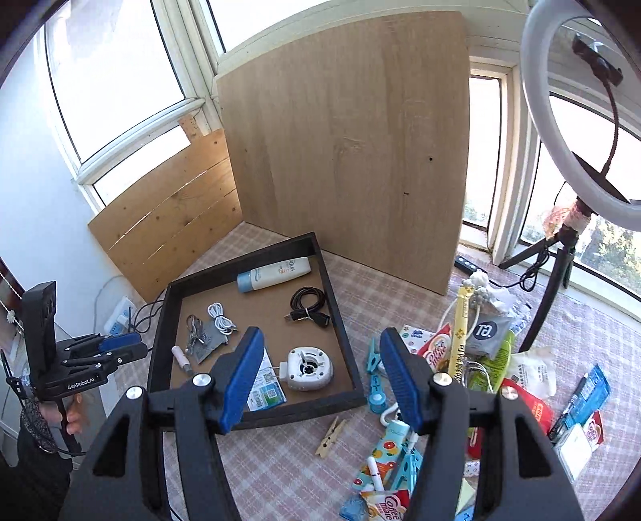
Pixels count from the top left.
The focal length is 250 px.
Tell me how far into the scene point (440,177) sits, measured from the camera. Roughly is fine. Answer: 27 cm
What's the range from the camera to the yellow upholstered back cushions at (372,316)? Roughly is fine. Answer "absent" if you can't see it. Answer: absent
How far into the scene is point (423,286), counting from the camera? Roughly is fine. Answer: 38 cm
